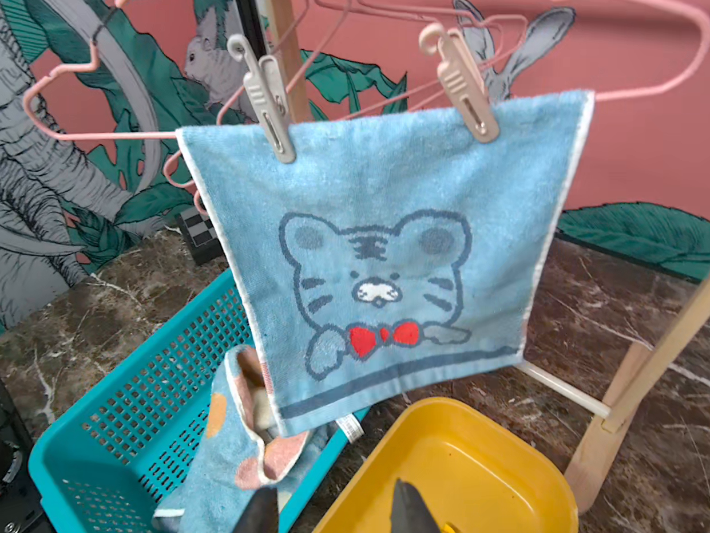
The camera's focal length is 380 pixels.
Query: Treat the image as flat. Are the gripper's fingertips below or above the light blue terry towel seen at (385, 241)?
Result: below
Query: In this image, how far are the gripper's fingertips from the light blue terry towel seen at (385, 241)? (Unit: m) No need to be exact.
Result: 0.20 metres
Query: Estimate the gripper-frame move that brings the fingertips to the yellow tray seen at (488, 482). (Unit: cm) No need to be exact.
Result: right 16 centimetres, down 25 centimetres and forward 20 centimetres
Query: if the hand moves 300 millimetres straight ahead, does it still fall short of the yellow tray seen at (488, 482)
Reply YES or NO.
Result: NO
